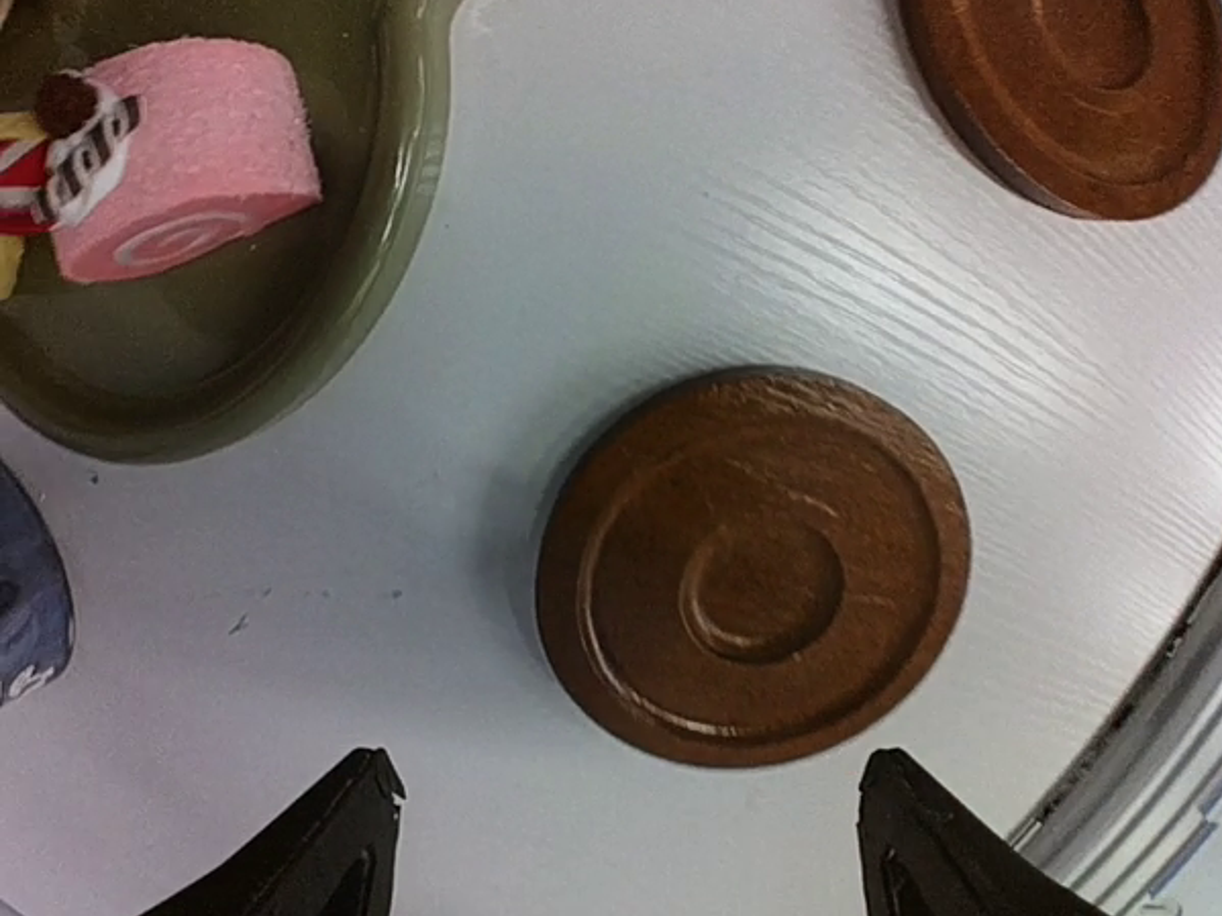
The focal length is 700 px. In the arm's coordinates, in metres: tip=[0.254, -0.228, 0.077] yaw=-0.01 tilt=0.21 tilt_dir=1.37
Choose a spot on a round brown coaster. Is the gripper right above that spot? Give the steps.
Round brown coaster: pixel (755, 557)
Where the gripper would land: (620, 588)
Gap right in the image ≈ 0.033 m
Gap up in the image ≈ 0.005 m
Image right, in the arm's axes = (cos(yaw), sin(yaw)) = (cos(-0.01), sin(-0.01)) = (1.000, -0.010)
Image up, in the arm's axes = (-sin(yaw), cos(yaw)) = (0.010, 1.000)
Move = gap right × image right + gap up × image up = 0.033 × (1.000, -0.010) + 0.005 × (0.010, 1.000) = (0.033, 0.005) m
Target = tip + move = (0.254, -0.228) + (0.033, 0.005) = (0.287, -0.223) m
Length of the move = √(0.033² + 0.005²) = 0.033 m
Lined up (within 0.02 m)? 0.033 ≥ 0.02, so no
